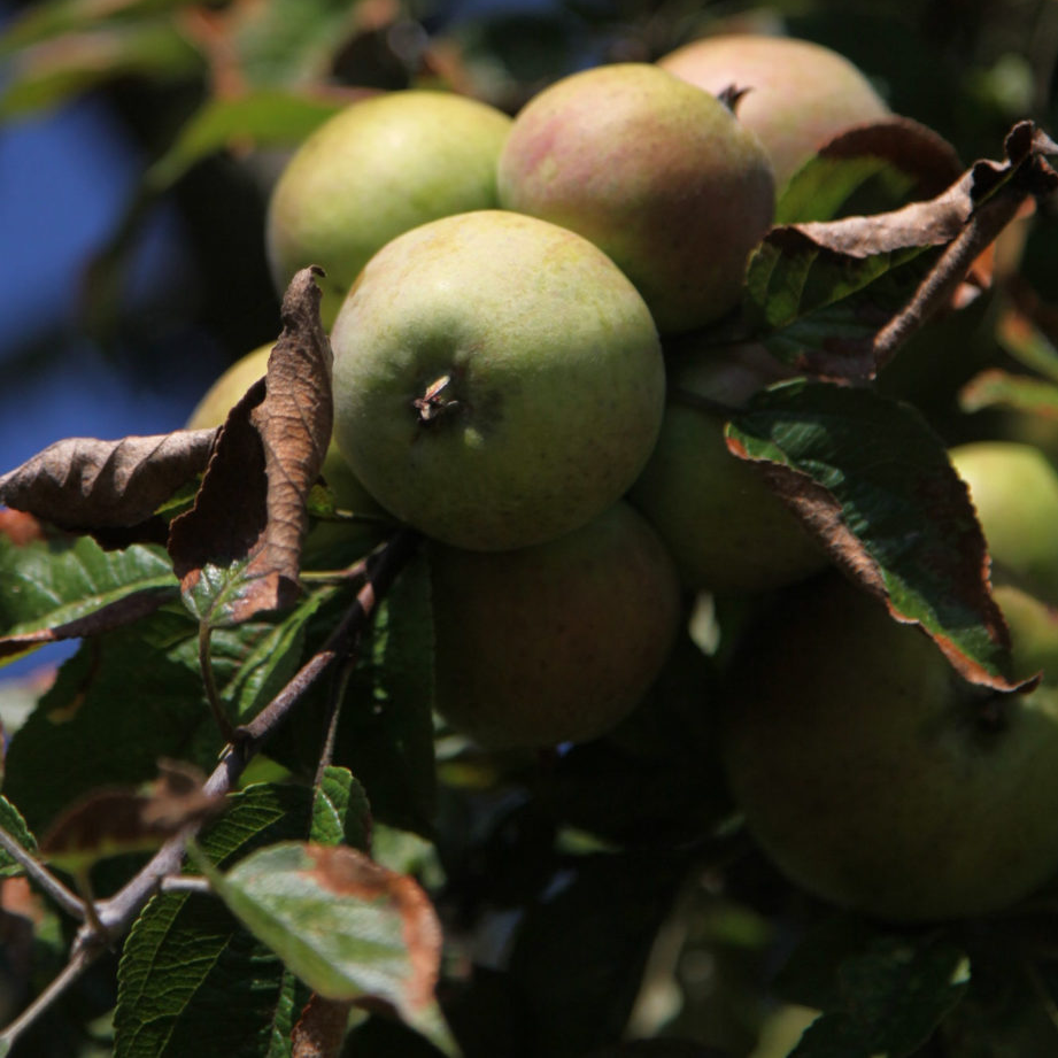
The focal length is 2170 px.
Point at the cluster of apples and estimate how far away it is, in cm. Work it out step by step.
Location: (636, 475)
Endpoints: (390, 93), (968, 912)
Apparent size = sqrt((968 - 390)**2 + (912 - 93)**2) = 1002 px
Real size ~ 19.1 cm
Distance from the camera = focal length * real size / apparent size = 2170 * 19.1 / 1002 = 41.4 cm
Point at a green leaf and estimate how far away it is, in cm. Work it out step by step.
Location: (882, 507)
Endpoints: (779, 384), (1010, 680)
Apparent size = sqrt((1010 - 779)**2 + (680 - 384)**2) = 375 px
Real size ~ 6.8 cm
Distance from the camera = focal length * real size / apparent size = 2170 * 6.8 / 375 = 39.3 cm
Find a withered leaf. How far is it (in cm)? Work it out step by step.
Location: (263, 468)
Endpoints: (232, 616), (321, 273)
Apparent size = sqrt((321 - 232)**2 + (616 - 273)**2) = 354 px
Real size ~ 5.9 cm
Distance from the camera = focal length * real size / apparent size = 2170 * 5.9 / 354 = 36.2 cm
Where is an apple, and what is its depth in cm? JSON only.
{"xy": [909, 758], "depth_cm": 42.7}
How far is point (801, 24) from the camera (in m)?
0.548
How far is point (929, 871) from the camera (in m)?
0.432
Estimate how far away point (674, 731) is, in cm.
48.0
